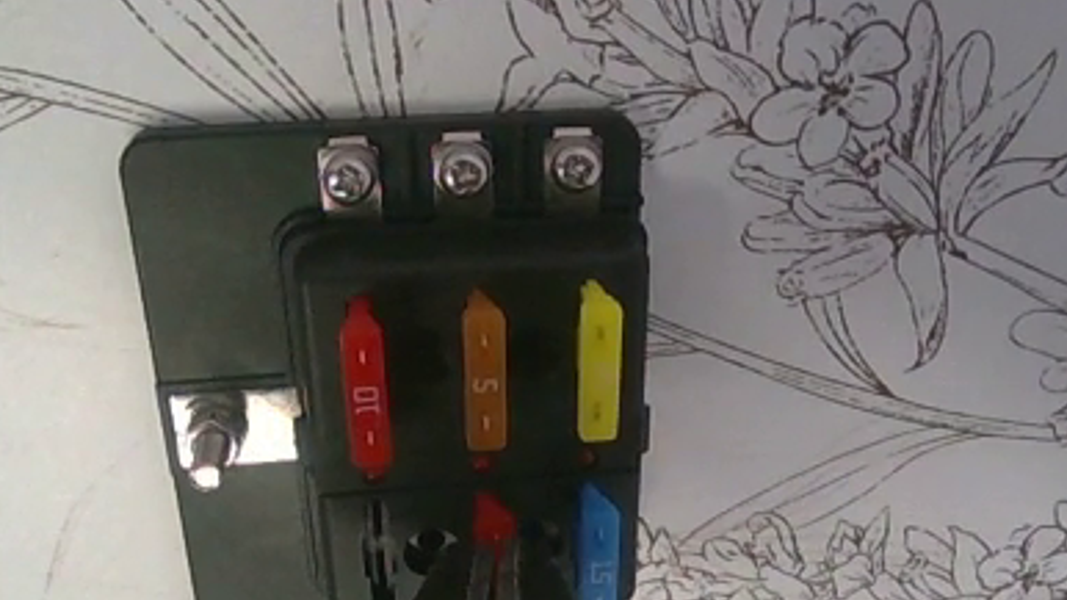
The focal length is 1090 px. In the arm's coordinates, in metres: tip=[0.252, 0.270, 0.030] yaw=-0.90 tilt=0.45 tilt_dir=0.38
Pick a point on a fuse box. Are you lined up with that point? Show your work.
Fuse box: pixel (413, 388)
Spot straight below the gripper: (444, 468)
Gap right in the image: about -0.005 m
Gap up in the image: about 0.023 m
Image right, in the arm's axes = (cos(yaw), sin(yaw)) = (cos(-0.90), sin(-0.90)) = (0.622, -0.783)
Image up, in the arm's axes = (-sin(yaw), cos(yaw)) = (0.783, 0.622)
Move = gap right * image right + gap up * image up = -0.005 * (0.622, -0.783) + 0.023 * (0.783, 0.622) = (0.015, 0.018) m
New position = tip + move = (0.252, 0.270) + (0.015, 0.018) = (0.267, 0.288) m
Distance to move = sqrt(0.015^2 + 0.018^2) = 0.023 m
Lined up (within 0.02 m)? 0.023 >= 0.02, so no
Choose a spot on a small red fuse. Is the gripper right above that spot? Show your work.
Small red fuse: pixel (493, 507)
Spot straight below the gripper: (444, 468)
Gap right in the image: about 0.006 m
Gap up in the image: about 0.006 m (as if seen from straight overhead; perspective puts the point's pixel below the landing spot)
Image right, in the arm's axes = (cos(yaw), sin(yaw)) = (cos(-0.90), sin(-0.90)) = (0.622, -0.783)
Image up, in the arm's axes = (-sin(yaw), cos(yaw)) = (0.783, 0.622)
Move = gap right * image right + gap up * image up = 0.006 * (0.622, -0.783) + 0.006 * (0.783, 0.622) = (0.008, -0.001) m
New position = tip + move = (0.252, 0.270) + (0.008, -0.001) = (0.260, 0.269) m
Distance to move = sqrt(0.008^2 + (-0.001)^2) = 0.008 m
Lined up (within 0.02 m)? 0.008 < 0.02, so yes
